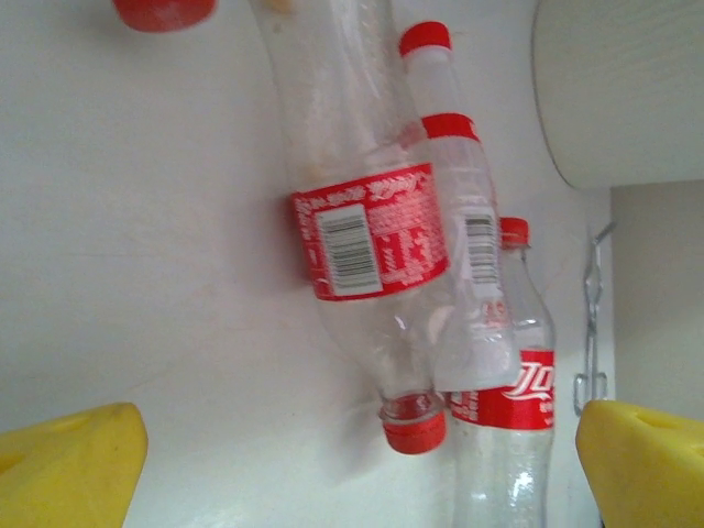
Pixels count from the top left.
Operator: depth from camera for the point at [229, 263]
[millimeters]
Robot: Its depth is about 174mm.
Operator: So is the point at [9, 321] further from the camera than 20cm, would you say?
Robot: no
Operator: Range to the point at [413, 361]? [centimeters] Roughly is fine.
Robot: Roughly 18cm from the viewpoint.
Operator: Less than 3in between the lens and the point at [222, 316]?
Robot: no
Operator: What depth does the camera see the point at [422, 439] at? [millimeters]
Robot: About 193mm.
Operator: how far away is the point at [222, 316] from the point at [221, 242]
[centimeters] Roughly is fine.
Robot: Around 3cm.
